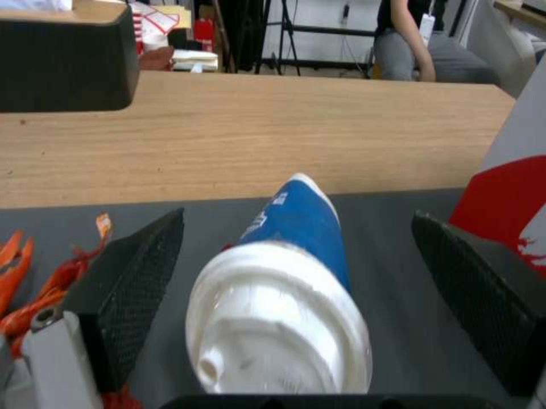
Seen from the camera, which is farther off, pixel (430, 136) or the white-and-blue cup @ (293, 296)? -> Of pixel (430, 136) and the white-and-blue cup @ (293, 296), the one farther from the camera is pixel (430, 136).
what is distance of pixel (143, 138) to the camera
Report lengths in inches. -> Looking through the camera, pixel (143, 138) is about 13.0 in away.
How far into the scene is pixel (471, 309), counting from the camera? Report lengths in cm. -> Pixel (471, 309) sits 8.7 cm from the camera.
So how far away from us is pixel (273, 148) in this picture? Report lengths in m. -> The distance from the camera to pixel (273, 148) is 0.337 m.
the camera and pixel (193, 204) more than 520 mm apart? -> No
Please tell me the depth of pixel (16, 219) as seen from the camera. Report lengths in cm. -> The camera is separated from pixel (16, 219) by 23.4 cm.
